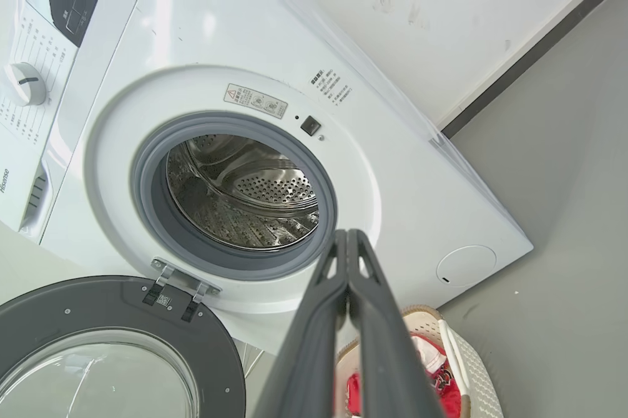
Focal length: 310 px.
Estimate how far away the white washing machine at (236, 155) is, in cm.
48.8
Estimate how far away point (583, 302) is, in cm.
48.8
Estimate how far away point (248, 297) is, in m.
0.667
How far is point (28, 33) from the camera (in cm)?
36.8
